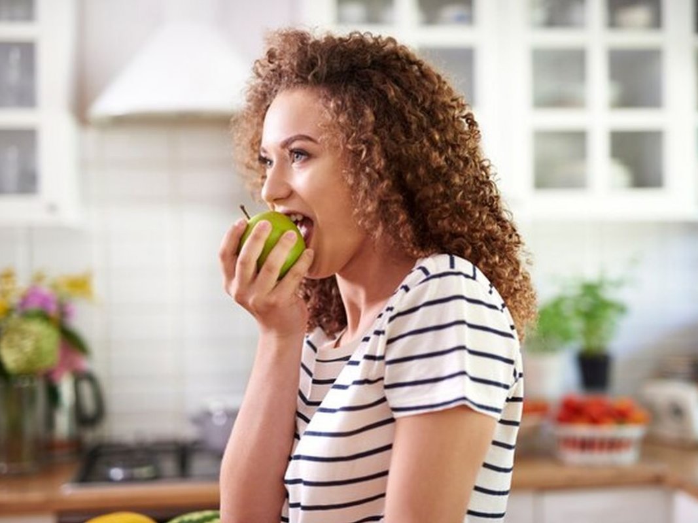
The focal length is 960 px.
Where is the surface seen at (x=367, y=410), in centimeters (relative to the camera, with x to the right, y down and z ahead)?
(2, 14, 91)

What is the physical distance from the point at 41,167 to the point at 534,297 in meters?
1.83

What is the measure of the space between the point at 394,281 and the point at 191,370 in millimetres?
2057

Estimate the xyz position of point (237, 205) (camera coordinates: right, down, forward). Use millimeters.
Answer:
(-342, -172, 2973)

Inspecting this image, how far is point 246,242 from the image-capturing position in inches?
40.0

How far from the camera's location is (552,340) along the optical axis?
2.90 m

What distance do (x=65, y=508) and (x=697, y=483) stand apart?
5.00ft

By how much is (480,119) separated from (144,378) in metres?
1.29

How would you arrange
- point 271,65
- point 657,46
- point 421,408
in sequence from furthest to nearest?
point 657,46, point 271,65, point 421,408

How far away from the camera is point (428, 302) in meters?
0.89

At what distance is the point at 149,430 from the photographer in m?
2.98

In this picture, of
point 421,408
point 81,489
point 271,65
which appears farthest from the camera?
point 81,489

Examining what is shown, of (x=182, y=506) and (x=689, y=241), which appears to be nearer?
(x=182, y=506)

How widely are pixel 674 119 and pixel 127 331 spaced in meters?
1.74

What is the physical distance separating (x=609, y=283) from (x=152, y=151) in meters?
1.46

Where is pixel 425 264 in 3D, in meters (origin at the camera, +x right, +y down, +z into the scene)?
(0.07, 0.00, 0.93)

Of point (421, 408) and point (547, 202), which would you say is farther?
point (547, 202)

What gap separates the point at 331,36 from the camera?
1038 millimetres

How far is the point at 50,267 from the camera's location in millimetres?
2930

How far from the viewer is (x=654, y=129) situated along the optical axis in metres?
2.76

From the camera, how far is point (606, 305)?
2901 mm

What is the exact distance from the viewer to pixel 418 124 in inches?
39.2

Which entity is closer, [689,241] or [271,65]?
[271,65]
